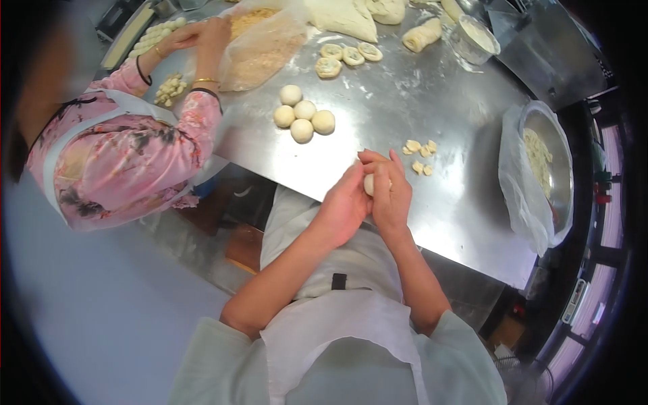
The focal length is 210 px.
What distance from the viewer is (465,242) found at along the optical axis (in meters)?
0.401

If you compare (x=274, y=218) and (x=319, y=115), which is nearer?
(x=319, y=115)

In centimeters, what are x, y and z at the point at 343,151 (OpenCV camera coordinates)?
(4.6, -9.2, 41.0)

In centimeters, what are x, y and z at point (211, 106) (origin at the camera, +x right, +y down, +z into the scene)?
(-18.6, -15.6, 29.8)

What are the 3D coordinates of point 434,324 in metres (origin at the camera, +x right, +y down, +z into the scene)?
(0.228, 0.254, 0.311)

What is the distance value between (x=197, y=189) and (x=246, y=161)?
233 millimetres

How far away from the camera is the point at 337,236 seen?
0.970 feet

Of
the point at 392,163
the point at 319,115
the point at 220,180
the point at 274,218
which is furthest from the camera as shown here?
the point at 220,180

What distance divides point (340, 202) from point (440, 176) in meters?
0.267

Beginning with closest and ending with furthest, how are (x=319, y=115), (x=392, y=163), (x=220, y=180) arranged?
(x=392, y=163)
(x=319, y=115)
(x=220, y=180)

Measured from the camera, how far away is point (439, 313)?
312mm

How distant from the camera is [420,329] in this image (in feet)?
1.059

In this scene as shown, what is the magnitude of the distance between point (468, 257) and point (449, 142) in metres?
0.283

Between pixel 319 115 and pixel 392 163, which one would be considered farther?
pixel 319 115

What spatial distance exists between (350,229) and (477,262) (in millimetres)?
379

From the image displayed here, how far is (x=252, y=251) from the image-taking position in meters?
0.584

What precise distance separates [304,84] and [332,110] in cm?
9.0

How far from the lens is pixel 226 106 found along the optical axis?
1.379 feet

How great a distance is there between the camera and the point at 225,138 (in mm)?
419

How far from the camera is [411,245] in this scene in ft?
1.078

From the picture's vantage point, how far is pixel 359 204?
34.0 cm

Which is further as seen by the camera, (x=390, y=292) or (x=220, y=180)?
(x=220, y=180)

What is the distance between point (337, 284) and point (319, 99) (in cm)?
37.1
